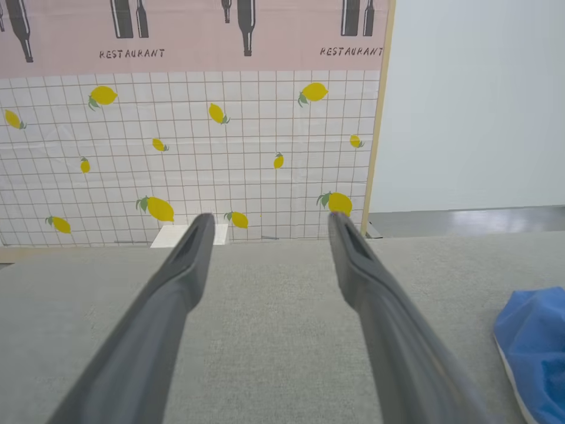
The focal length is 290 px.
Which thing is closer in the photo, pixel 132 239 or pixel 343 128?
pixel 343 128

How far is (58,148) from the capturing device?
2.604 feet

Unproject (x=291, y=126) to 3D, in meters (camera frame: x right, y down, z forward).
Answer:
(0.024, -0.257, 0.849)

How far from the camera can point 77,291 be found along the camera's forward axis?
1.094 ft

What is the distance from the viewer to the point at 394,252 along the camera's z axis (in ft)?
1.422

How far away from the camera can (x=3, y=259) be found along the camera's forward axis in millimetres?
940

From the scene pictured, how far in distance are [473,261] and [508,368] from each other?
7.40 inches

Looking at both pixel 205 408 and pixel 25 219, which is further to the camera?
pixel 25 219

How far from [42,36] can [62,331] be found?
81.1cm

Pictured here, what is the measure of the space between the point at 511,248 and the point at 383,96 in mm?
560

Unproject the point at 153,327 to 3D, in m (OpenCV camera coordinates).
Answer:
(-0.030, 0.027, 0.066)

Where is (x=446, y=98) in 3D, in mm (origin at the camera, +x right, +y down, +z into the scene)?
(574, -400, 1027)

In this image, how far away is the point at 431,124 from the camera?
1.062 meters

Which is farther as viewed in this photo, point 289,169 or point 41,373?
point 289,169

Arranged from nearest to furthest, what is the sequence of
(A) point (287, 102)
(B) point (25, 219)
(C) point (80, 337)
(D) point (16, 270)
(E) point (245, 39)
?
(C) point (80, 337), (D) point (16, 270), (E) point (245, 39), (A) point (287, 102), (B) point (25, 219)

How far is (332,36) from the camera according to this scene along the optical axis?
763 millimetres

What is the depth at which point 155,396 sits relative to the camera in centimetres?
6.1

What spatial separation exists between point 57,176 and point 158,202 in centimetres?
32.1

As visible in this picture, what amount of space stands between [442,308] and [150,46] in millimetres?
849

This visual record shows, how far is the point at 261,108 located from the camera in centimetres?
81.8

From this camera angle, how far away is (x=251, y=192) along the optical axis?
36.47 inches

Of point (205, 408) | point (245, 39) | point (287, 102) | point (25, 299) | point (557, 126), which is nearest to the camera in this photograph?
point (205, 408)

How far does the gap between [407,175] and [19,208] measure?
138.8cm
